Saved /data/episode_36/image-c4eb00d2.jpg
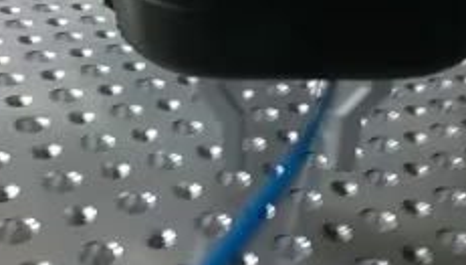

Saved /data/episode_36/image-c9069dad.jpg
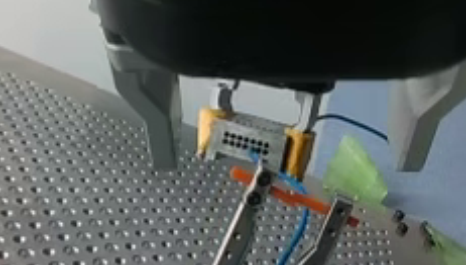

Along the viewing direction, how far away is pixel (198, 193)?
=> 531 mm
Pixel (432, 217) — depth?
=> 716 mm
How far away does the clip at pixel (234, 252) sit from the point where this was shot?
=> 183 mm
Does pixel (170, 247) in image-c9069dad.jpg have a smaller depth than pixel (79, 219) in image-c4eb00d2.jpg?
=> no
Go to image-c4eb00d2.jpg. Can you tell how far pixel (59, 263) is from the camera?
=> 131 mm
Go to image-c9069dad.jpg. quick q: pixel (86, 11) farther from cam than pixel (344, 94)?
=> yes
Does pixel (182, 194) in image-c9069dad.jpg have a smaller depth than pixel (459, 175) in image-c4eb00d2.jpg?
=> no
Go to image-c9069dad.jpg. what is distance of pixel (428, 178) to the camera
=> 781 mm
